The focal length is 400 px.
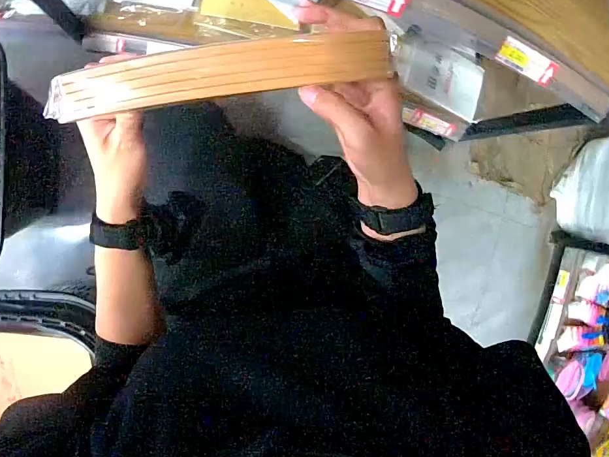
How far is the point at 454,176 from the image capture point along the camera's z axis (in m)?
1.05

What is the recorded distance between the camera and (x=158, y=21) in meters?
0.70

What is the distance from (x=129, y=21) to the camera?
2.241 feet

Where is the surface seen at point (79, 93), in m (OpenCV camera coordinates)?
(-0.117, -0.072, 0.181)

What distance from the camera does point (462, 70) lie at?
0.83 meters

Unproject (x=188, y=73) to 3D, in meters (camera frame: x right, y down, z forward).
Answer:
(-0.058, -0.081, 0.194)

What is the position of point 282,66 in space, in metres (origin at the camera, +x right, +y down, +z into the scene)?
(-0.009, -0.086, 0.203)

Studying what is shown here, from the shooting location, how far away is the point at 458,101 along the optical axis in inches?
33.24

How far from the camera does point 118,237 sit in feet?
1.03

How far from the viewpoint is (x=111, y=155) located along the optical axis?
27.7 centimetres

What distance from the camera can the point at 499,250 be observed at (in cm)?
118.7

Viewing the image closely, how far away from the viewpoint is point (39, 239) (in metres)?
0.83
